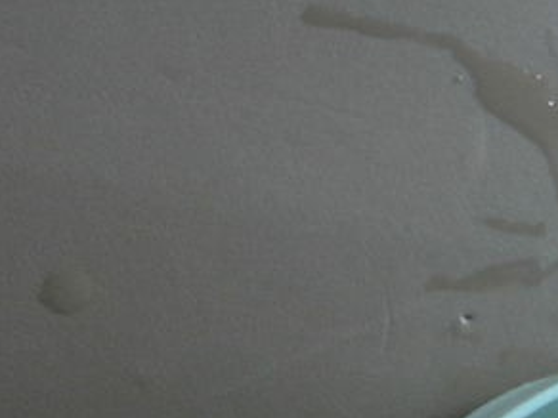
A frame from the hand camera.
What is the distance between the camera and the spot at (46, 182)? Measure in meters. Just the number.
0.180
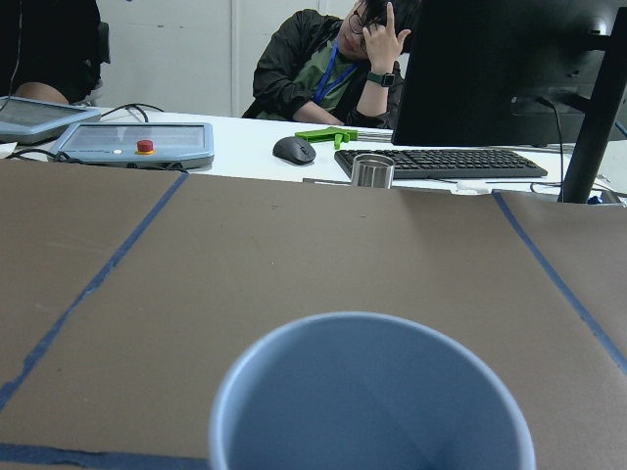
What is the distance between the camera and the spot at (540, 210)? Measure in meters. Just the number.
0.563
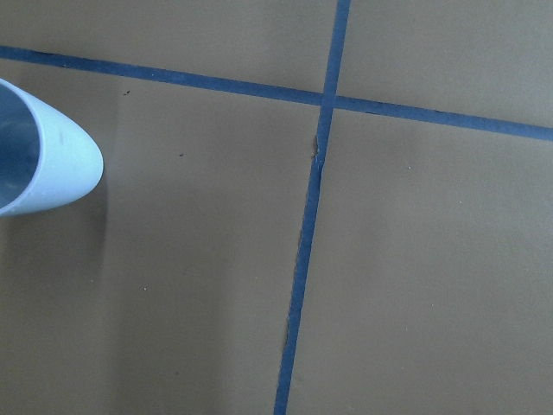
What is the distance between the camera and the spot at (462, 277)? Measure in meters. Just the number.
0.326
